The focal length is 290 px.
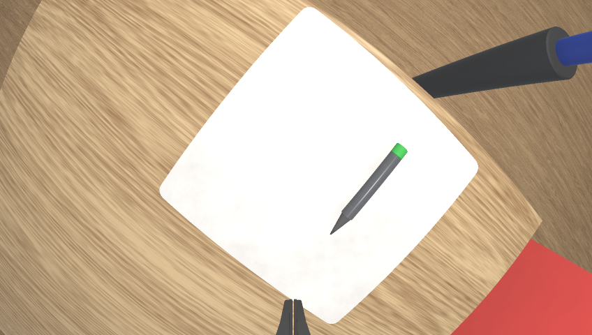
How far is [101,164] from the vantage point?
367 millimetres

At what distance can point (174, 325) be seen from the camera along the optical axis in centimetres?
40.5

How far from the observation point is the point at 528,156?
46.28 inches

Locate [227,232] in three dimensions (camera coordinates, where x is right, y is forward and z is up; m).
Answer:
(-0.091, 0.376, -0.085)

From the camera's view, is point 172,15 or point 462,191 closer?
point 172,15

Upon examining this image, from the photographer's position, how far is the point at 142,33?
0.340 meters

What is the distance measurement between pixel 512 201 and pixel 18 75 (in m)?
0.867

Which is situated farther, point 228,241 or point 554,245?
point 554,245

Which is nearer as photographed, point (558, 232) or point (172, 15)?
point (172, 15)

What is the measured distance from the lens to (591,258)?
1.269 metres

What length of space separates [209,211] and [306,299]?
0.182 metres

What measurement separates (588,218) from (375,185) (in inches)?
80.53

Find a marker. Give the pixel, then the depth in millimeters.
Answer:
(371, 185), 347 millimeters

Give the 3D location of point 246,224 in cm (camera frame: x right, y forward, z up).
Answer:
(-6.5, 37.4, -7.4)

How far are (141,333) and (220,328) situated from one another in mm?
161

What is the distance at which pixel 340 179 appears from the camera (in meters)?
0.364

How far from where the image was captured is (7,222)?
0.388 metres

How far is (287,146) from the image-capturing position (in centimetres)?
35.9
